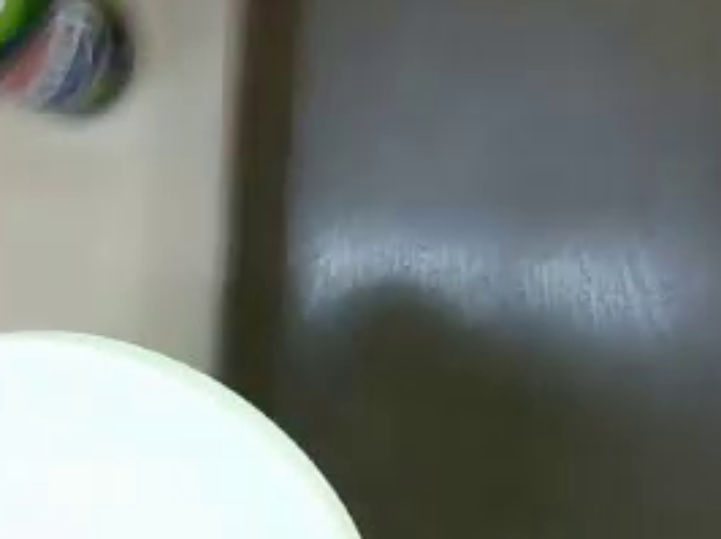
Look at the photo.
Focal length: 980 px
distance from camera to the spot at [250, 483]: 0.14 meters.
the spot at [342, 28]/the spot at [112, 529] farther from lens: The spot at [342, 28].
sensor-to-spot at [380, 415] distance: 0.34 meters.
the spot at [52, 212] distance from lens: 0.36 meters.
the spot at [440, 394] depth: 0.34 meters.
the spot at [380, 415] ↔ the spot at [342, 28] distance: 0.14 meters.
